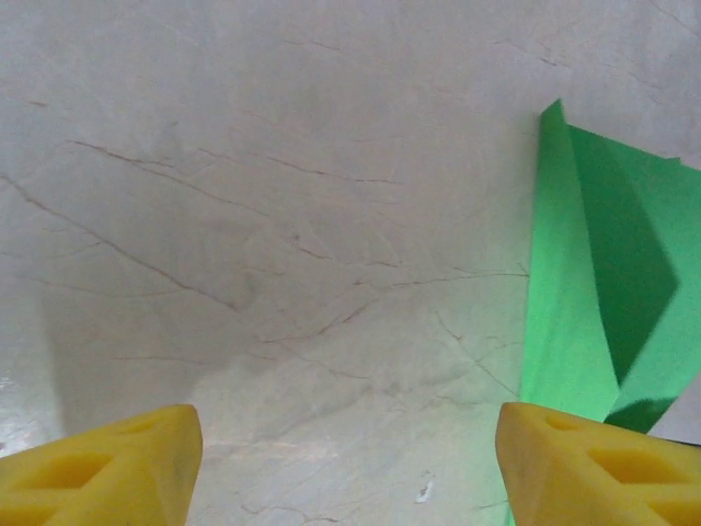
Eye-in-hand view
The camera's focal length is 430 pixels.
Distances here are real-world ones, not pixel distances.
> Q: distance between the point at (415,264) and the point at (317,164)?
Around 1.9 in
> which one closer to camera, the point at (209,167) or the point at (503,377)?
The point at (209,167)
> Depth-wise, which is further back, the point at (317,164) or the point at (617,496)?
The point at (317,164)
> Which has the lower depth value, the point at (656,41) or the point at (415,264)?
The point at (415,264)
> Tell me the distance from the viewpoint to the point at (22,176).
Around 3.7 in
